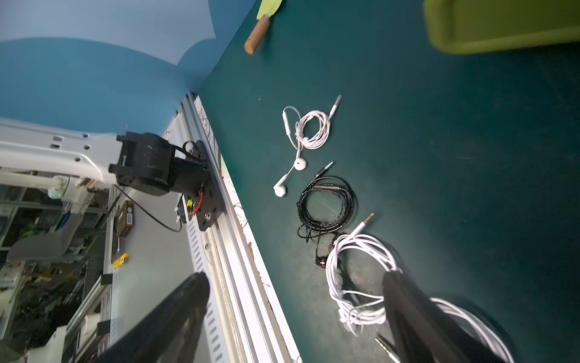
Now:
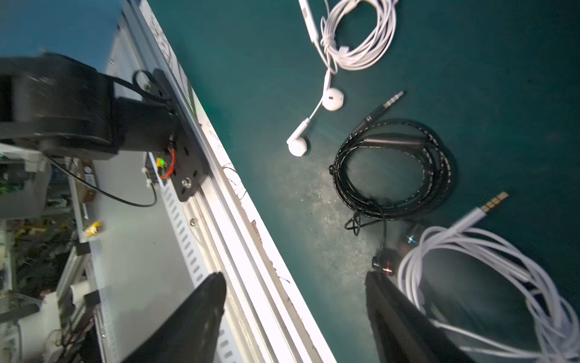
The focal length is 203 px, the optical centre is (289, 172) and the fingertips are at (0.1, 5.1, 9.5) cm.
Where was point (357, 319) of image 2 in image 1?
[308, 305]
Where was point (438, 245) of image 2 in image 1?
[346, 245]
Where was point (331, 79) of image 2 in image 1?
[300, 153]
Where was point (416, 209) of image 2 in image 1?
[337, 225]
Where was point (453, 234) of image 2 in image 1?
[351, 238]
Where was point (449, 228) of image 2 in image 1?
[350, 234]
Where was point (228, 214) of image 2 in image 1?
[233, 239]
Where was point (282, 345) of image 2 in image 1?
[261, 341]
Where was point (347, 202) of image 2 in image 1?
[305, 224]
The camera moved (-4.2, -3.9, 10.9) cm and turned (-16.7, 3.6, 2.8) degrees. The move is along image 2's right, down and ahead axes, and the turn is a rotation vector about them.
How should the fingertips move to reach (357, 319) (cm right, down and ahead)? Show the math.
Same point in image 1: (308, 305)
Lens distortion: small
With the camera's turn undone = (308, 305) rotated by (16.7, -3.6, -2.8) degrees = (298, 231)
Disparity in y = 231 − 319 = -88 px
Pixels from centre = 231 − 172 = 59 px
Depth = (focal length × move down − pixels from centre × move ahead) / disparity = (203 × (-3.9) − 59 × 10.9) / (-88) = (-791.7 − 643.1) / (-88) = -1434.8 / (-88) = 16.3 cm
Right of the camera ≈ 5.5 cm
Down from the camera ≈ 10.9 cm
Offset = (right, down, depth) − fingertips = (5.5, 10.9, 16.3) − (0.1, 5.1, 9.5) = (5.4, 5.8, 6.8) cm
Between the fingers? no
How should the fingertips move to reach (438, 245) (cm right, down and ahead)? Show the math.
Same point in image 1: (346, 245)
Lens distortion: small
With the camera's turn undone = (346, 245) rotated by (16.7, -3.6, -2.8) degrees = (331, 180)
Disparity in x = 331 − 438 = -107 px
Pixels from centre = 331 − 289 = 42 px
Depth = (focal length × move right − pixels from centre × move ahead) / disparity = (203 × (-4.2) − 42 × 10.9) / (-107) = (-852.6 − 457.8) / (-107) = -1310.4 / (-107) = 12.2 cm
Right of the camera ≈ 9.0 cm
Down from the camera ≈ 4.1 cm
Offset = (right, down, depth) − fingertips = (9.0, 4.1, 12.2) − (0.1, 5.1, 9.5) = (8.9, -1.0, 2.7) cm
Between the fingers? no
